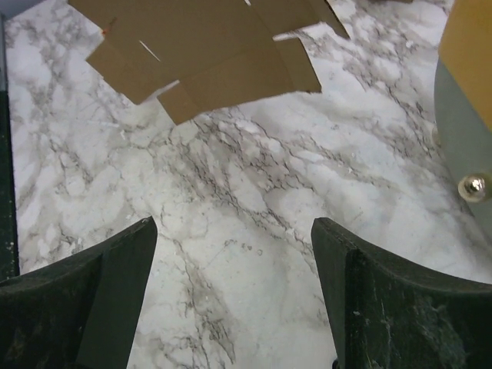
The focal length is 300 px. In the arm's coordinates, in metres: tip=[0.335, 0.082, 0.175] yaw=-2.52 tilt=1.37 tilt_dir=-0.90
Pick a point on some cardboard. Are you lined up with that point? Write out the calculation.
Cardboard: at (465, 50)
Going straight down, the gripper lands at: (276, 280)
Offset right in the image ≈ 0.158 m
Offset up in the image ≈ 0.128 m
Image right, in the arm's axes = (cos(yaw), sin(yaw)) = (cos(-2.52), sin(-2.52)) = (-0.813, -0.582)
Image up, in the arm's axes = (-sin(yaw), cos(yaw)) = (0.582, -0.813)
Move = offset right × image right + offset up × image up = 0.158 × (-0.813, -0.582) + 0.128 × (0.582, -0.813) = (-0.054, -0.196) m
Target = tip + move = (0.335, 0.082) + (-0.054, -0.196) = (0.281, -0.114) m
Length of the move = √((-0.054)² + (-0.196)²) = 0.203 m
Lined up (within 0.02 m)? 0.203 ≥ 0.02, so no
